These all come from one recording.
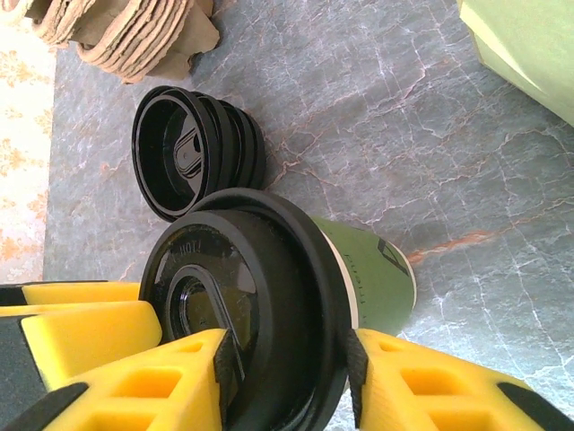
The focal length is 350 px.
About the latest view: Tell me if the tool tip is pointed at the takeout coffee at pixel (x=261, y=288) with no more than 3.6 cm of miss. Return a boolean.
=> True
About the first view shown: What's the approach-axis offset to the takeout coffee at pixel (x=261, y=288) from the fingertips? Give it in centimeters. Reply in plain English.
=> Close to 0.7 cm.
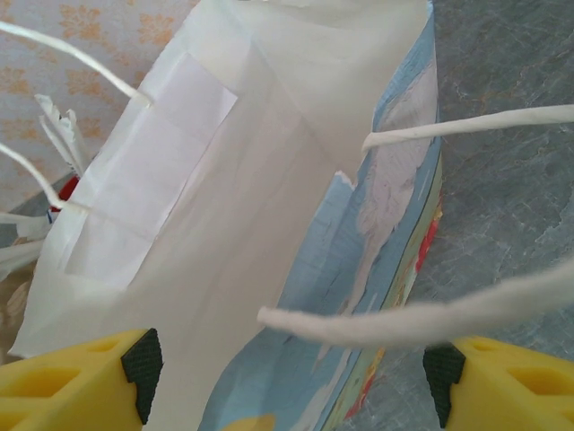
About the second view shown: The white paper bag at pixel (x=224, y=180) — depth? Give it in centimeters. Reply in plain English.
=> Close to 22.5 cm.
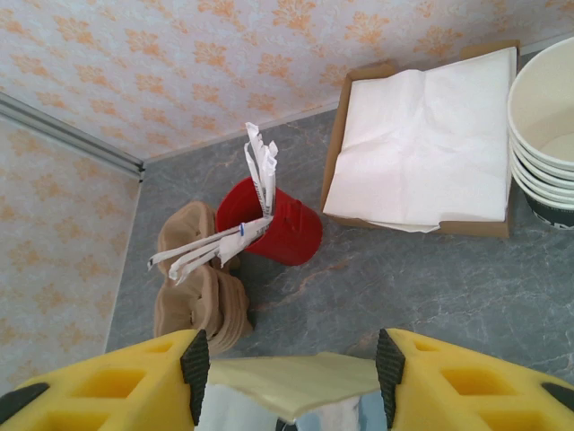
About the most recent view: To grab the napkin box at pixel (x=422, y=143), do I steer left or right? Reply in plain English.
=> Right, that's it.
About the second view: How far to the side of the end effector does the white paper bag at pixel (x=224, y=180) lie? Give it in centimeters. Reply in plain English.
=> 4.3 cm left.
